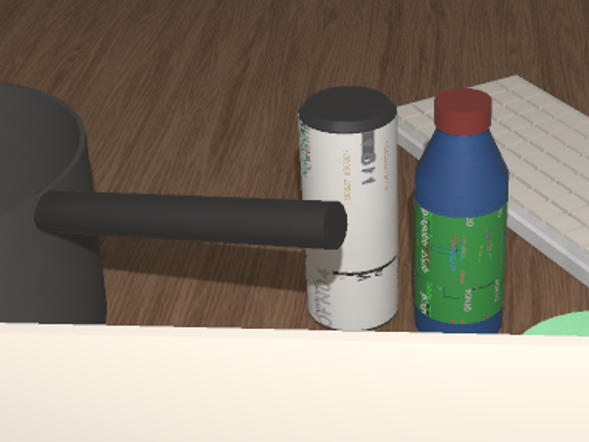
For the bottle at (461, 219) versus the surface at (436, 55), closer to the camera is the bottle at (461, 219).
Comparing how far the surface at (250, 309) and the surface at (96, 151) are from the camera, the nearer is the surface at (250, 309).
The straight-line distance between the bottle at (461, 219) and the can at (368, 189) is 52 millimetres.
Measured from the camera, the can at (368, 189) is 660 millimetres away.
